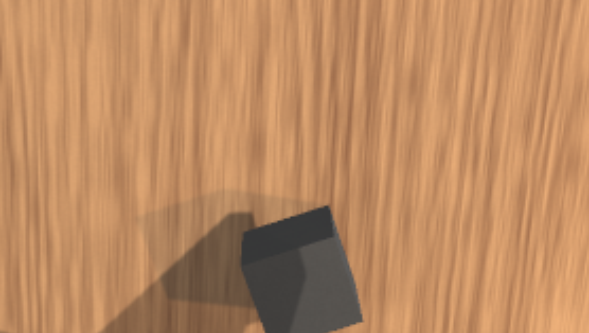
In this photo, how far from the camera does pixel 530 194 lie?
230 millimetres

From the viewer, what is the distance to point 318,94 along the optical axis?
0.222 meters

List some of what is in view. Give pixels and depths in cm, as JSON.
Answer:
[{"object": "block", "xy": [299, 278], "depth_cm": 21.2}]

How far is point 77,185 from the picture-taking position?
22.6 cm

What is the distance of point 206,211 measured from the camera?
229mm

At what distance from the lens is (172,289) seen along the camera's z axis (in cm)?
23.4

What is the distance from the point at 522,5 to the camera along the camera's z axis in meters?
0.217
